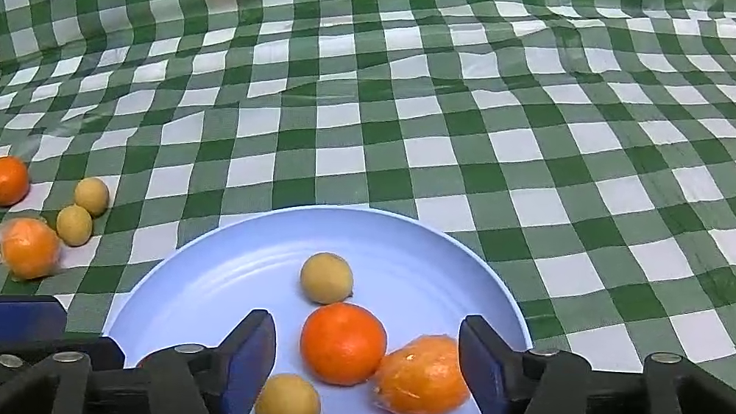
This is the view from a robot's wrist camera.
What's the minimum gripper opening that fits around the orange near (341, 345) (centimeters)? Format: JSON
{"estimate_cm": 3.8}
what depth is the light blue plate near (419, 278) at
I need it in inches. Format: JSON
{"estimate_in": 11.4}
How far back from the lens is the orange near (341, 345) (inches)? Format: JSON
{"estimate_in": 9.3}
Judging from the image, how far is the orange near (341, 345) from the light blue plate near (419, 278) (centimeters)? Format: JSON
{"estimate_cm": 6.9}
